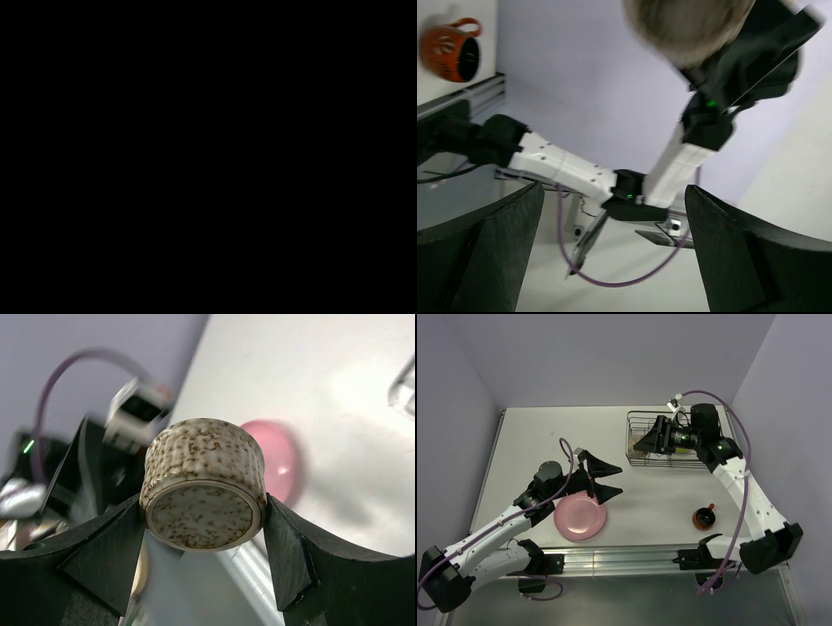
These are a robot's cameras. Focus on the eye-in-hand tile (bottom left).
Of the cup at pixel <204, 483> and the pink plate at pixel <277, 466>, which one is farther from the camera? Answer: The pink plate
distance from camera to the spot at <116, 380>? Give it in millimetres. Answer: ~728 mm
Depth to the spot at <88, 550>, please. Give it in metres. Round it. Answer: ~0.08 m
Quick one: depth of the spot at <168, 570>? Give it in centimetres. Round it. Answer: ~78 cm
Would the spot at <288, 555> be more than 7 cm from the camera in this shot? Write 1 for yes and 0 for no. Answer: 1
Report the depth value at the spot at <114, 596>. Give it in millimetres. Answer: ~99 mm
